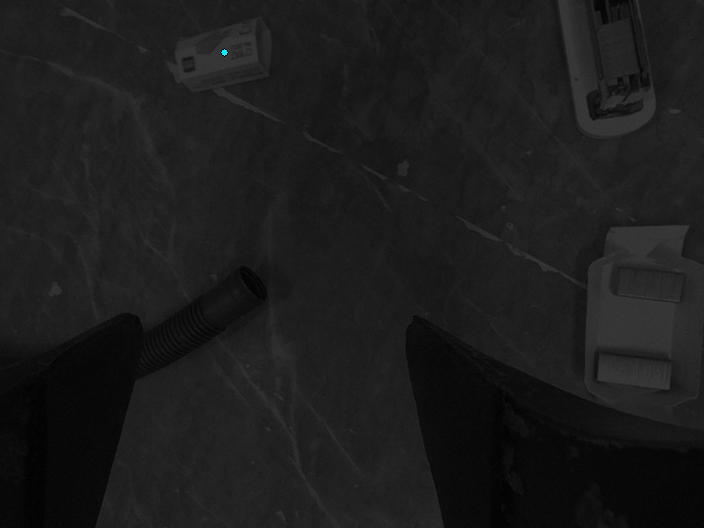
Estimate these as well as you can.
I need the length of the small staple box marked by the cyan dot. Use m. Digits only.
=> 0.059
